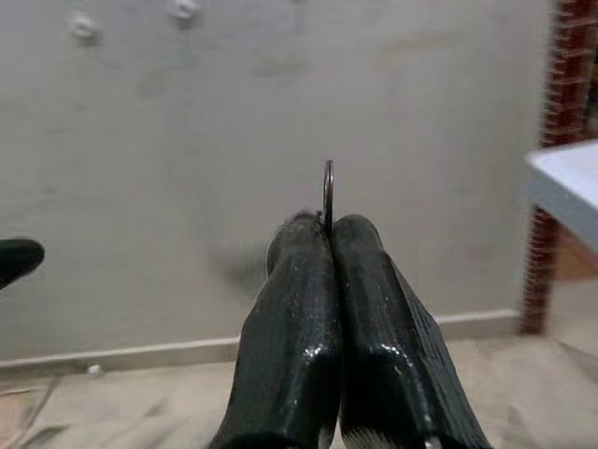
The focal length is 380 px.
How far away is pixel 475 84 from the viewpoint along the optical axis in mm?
781

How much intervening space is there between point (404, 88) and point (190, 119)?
47.3 centimetres

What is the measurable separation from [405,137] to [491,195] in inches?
9.68

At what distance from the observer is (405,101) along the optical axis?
798 mm

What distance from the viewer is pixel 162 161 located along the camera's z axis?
0.894m

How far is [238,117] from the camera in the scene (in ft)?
2.732

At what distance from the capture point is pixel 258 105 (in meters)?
0.820

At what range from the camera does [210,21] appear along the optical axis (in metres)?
0.772

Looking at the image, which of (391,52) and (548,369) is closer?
(391,52)

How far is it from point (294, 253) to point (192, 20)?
0.845 metres

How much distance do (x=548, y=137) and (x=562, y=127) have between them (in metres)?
0.031

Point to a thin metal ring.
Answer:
(327, 192)

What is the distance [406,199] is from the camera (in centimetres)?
88.0

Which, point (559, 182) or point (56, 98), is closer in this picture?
point (559, 182)

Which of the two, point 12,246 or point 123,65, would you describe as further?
point 123,65

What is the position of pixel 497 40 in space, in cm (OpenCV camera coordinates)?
(40.6, -36.5, 75.9)

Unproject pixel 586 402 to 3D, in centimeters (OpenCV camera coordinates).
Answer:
(64.4, 40.8, 83.6)

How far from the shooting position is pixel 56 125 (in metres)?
0.883
